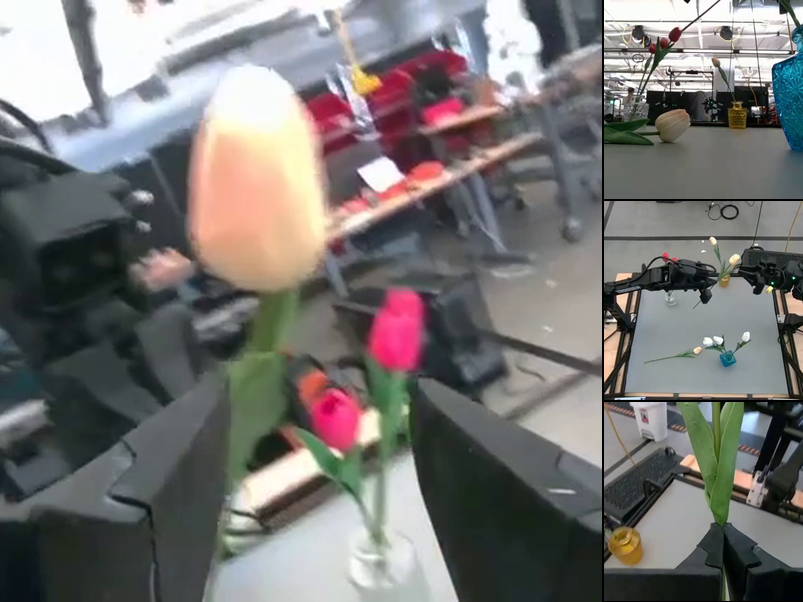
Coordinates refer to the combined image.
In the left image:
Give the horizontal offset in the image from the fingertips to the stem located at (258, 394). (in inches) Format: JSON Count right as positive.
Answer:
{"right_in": -0.6}
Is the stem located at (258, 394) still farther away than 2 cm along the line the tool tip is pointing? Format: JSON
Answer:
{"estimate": true}
